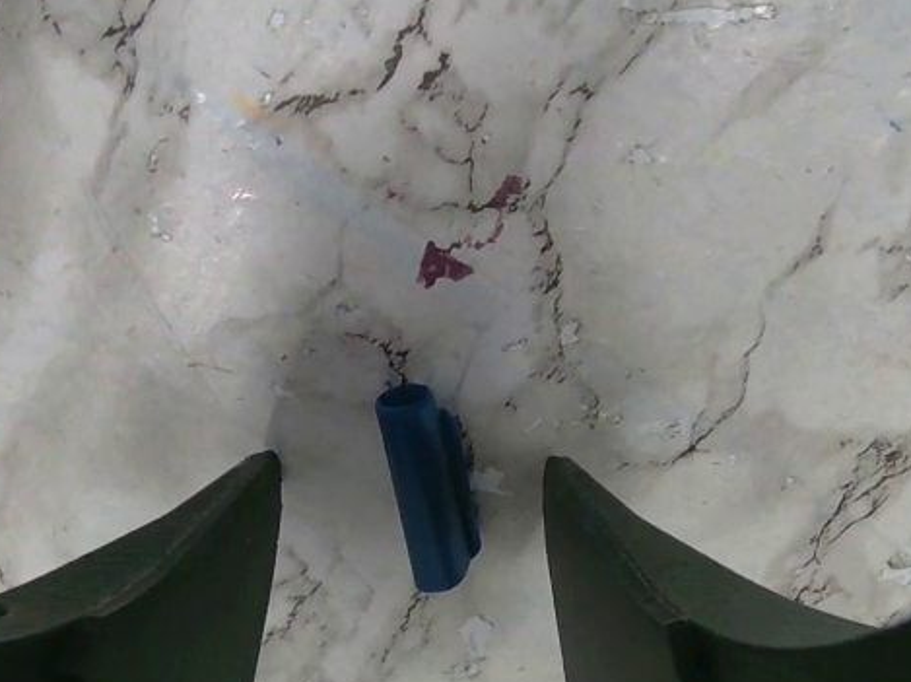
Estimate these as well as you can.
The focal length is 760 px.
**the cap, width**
approx. 16 millimeters

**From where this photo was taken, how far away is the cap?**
approx. 144 millimeters

